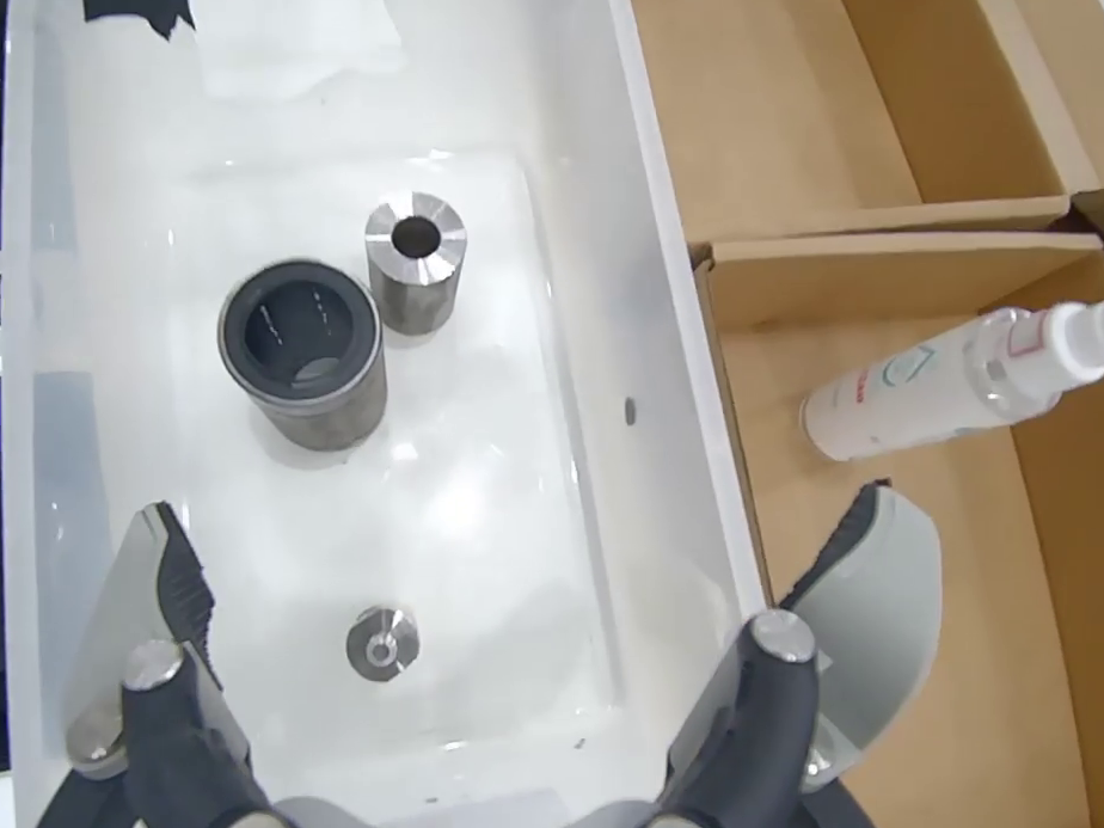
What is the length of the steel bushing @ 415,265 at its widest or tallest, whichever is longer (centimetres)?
5.5 cm
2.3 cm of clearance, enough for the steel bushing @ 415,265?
no
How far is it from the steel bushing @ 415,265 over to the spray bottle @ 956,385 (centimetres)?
20.0 cm
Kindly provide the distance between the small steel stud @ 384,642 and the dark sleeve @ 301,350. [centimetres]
11.4 cm
